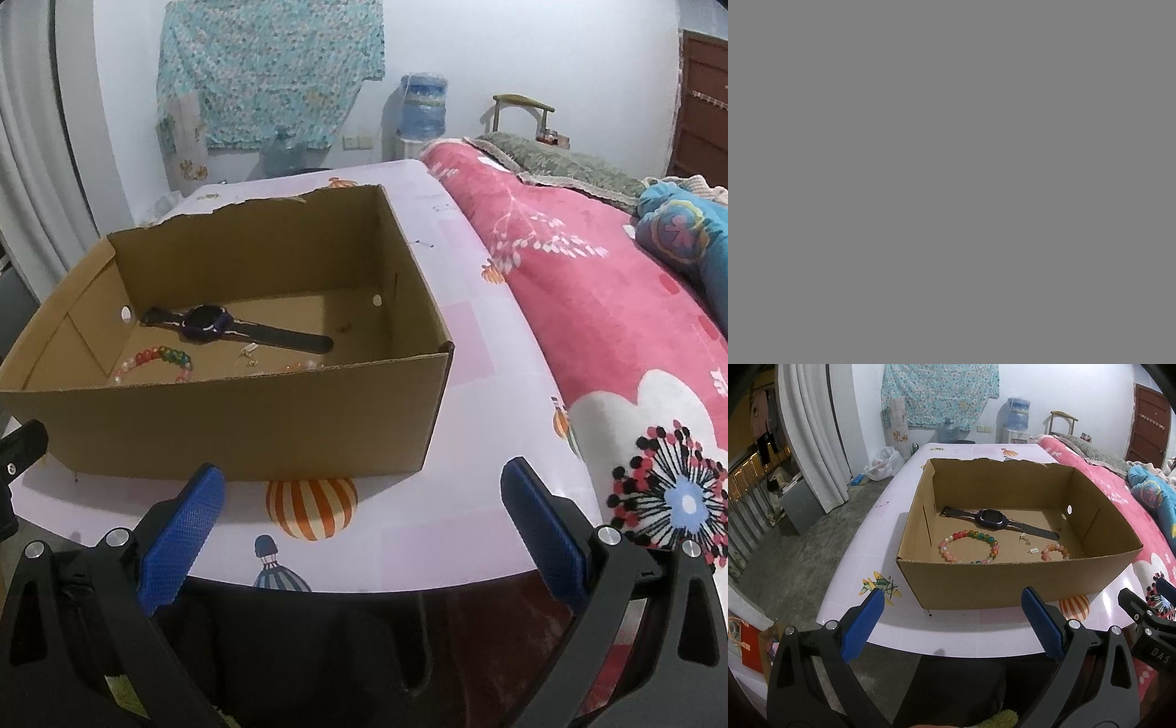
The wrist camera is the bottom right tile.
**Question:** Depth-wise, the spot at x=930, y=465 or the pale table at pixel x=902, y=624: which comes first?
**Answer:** the pale table at pixel x=902, y=624

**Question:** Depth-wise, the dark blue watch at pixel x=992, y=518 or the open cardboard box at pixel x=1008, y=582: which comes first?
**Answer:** the open cardboard box

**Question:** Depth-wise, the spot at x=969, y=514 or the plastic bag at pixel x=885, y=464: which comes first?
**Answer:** the spot at x=969, y=514

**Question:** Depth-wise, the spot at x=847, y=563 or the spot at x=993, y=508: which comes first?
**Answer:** the spot at x=847, y=563

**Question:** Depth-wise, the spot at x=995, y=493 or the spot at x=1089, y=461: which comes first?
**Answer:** the spot at x=995, y=493

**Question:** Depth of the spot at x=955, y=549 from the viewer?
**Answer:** 28.1 centimetres

